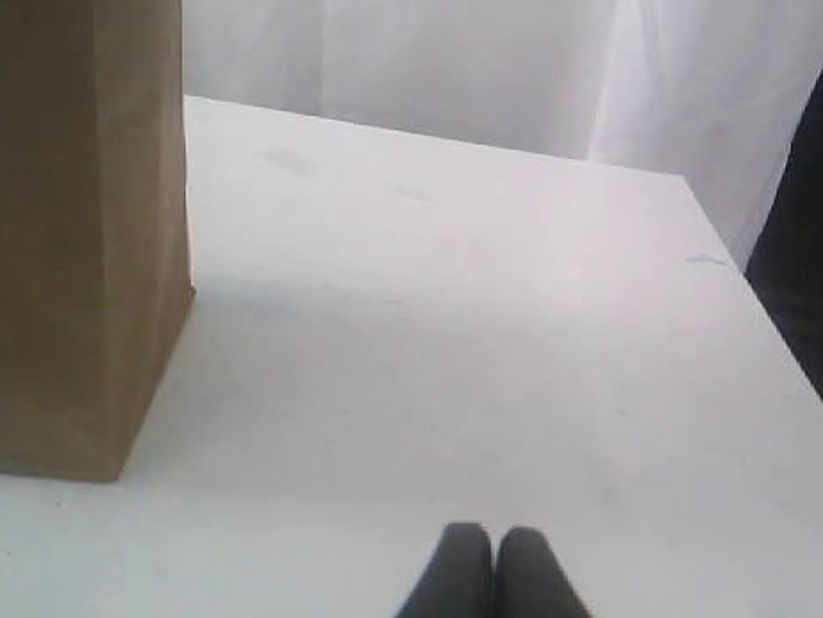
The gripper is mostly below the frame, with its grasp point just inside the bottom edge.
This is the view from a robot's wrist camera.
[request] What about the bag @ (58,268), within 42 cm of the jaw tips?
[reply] Yes.
